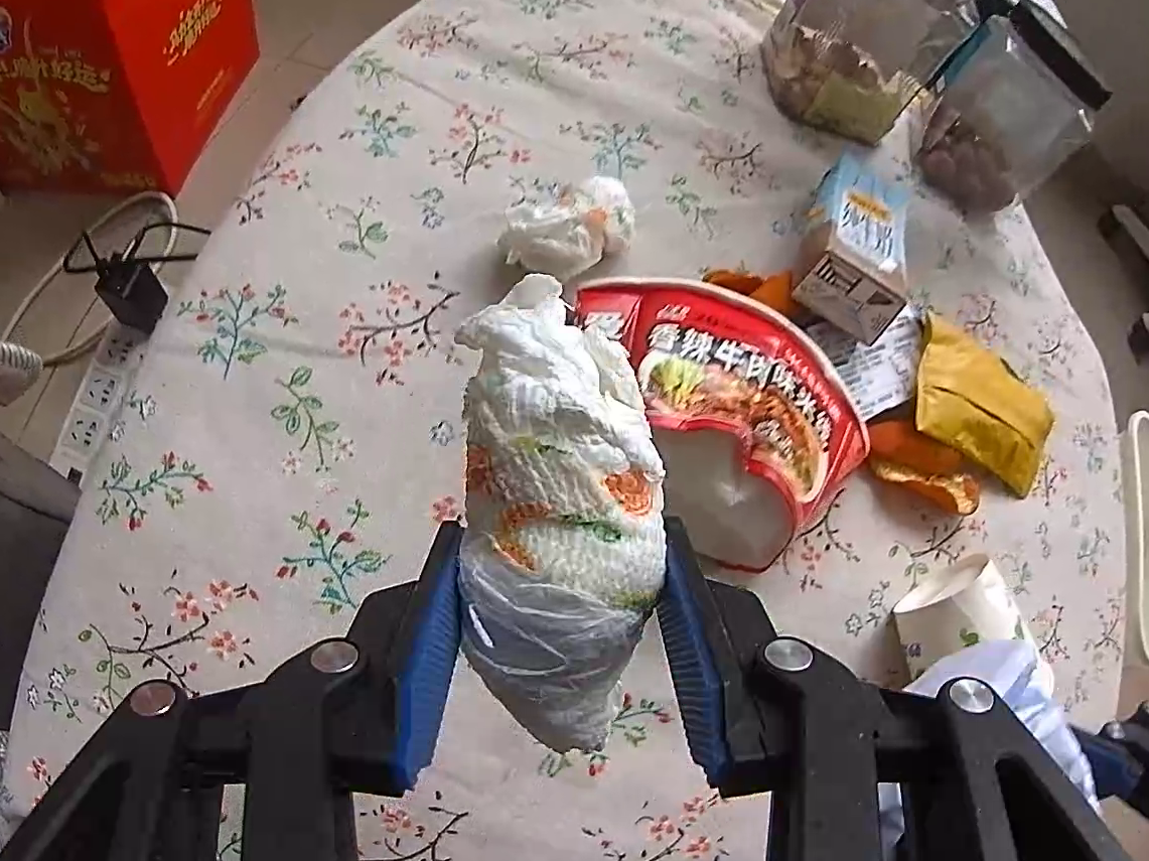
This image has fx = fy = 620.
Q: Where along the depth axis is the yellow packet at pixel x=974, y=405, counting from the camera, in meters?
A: Approximately 0.276 m.
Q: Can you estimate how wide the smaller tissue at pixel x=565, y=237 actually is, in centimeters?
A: Approximately 3.3 cm.
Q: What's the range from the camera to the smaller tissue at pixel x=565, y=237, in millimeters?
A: Approximately 254 mm.
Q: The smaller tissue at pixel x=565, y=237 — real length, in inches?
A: Approximately 2.4 in.
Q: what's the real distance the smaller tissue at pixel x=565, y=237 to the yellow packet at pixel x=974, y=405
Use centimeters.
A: Approximately 22.9 cm.
